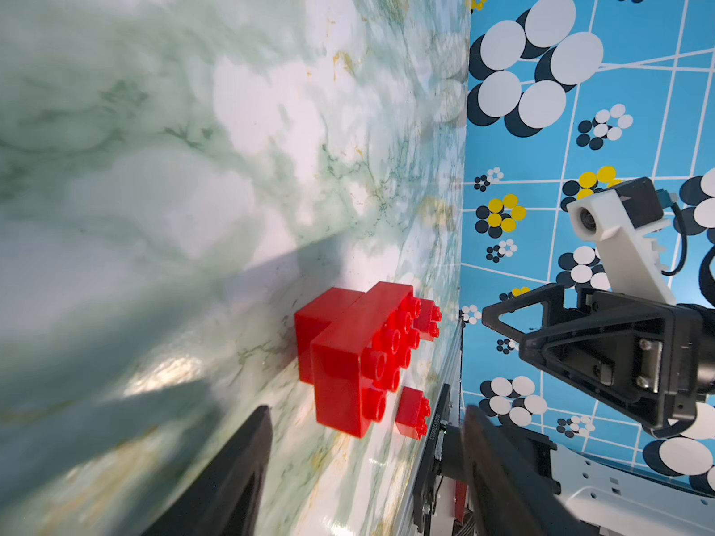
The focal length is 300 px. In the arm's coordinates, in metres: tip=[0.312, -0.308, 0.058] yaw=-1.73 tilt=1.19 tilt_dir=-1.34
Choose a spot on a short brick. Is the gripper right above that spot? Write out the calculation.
Short brick: pixel (319, 315)
Where the gripper would land: (259, 392)
Error right in the picture ~ 0.025 m
Error up in the picture ~ 0.022 m
Picture right, in the arm's axes = (cos(yaw), sin(yaw)) = (cos(-1.73), sin(-1.73)) = (-0.159, -0.987)
Picture up, in the arm's axes = (-sin(yaw), cos(yaw)) = (0.987, -0.159)
Move = error right * picture right + error up * picture up = 0.025 * (-0.159, -0.987) + 0.022 * (0.987, -0.159) = (0.018, -0.028) m
Goal = tip + move = (0.312, -0.308) + (0.018, -0.028) = (0.330, -0.336) m
Distance to move = sqrt(0.018**2 + (-0.028)**2) = 0.033 m
Lined up (within 0.02 m)? 0.033 >= 0.02, so no
